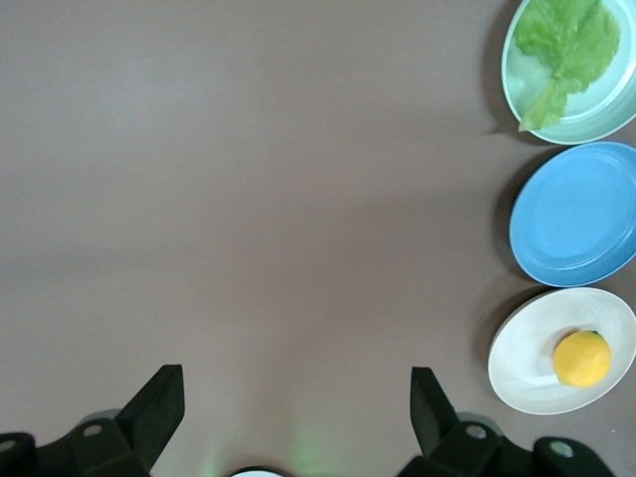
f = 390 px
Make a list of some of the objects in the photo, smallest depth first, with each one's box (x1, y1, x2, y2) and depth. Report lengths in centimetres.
1. green lettuce leaf: [514, 0, 620, 131]; 43.7 cm
2. light green plate: [502, 0, 636, 144]; 46.8 cm
3. blue plate: [510, 142, 636, 287]; 52.0 cm
4. yellow lemon: [554, 331, 612, 388]; 54.3 cm
5. white plate: [488, 287, 636, 414]; 60.6 cm

